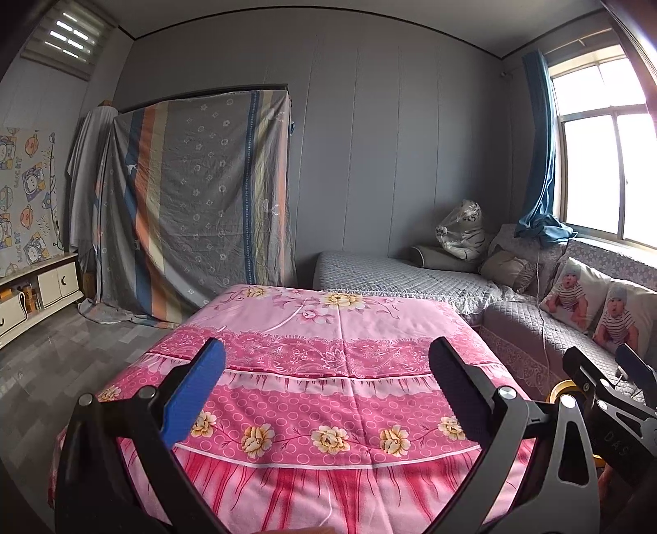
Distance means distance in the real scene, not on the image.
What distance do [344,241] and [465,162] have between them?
1.401 metres

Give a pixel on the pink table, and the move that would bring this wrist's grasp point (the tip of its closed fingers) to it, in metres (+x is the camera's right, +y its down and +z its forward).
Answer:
[328,328], offset (0.001, 0.104, 0.429)

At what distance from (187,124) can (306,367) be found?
169.8cm

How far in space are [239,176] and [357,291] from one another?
39.01 inches

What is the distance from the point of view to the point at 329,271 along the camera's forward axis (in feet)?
4.922

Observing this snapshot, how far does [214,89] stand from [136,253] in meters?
1.286

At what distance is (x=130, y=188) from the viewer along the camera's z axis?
4.422 feet

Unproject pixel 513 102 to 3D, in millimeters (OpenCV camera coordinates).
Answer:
(1997, -1769, 1716)

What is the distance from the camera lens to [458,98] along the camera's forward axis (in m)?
1.825

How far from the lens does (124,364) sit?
99.1 cm

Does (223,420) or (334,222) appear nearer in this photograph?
(223,420)

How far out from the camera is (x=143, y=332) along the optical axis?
4.381 feet

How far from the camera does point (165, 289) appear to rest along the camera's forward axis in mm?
1515

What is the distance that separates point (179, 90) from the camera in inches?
64.36

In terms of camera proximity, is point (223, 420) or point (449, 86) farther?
point (449, 86)

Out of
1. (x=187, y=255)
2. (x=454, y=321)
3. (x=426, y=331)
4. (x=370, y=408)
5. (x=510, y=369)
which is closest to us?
(x=370, y=408)

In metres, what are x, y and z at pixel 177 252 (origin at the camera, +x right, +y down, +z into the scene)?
(-1.021, -0.102, 1.486)

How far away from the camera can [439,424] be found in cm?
27.6
